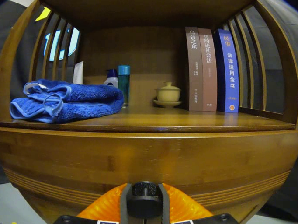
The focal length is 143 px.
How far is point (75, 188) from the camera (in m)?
0.141
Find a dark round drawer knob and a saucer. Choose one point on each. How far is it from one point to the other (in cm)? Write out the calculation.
Dark round drawer knob: pixel (144, 199), depth ~ 10.5 cm
Saucer: pixel (167, 104), depth ~ 39.2 cm
Gap across the image ~ 15.1 cm
Depth gap = 39.2 - 10.5 = 28.7 cm
Distance = sqrt(gap across the image**2 + depth gap**2) = sqrt(15.1**2 + 28.7**2) = 32.4 cm
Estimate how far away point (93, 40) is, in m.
0.421
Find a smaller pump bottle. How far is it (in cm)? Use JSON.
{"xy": [111, 80], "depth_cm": 41.1}
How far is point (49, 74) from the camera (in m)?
0.295
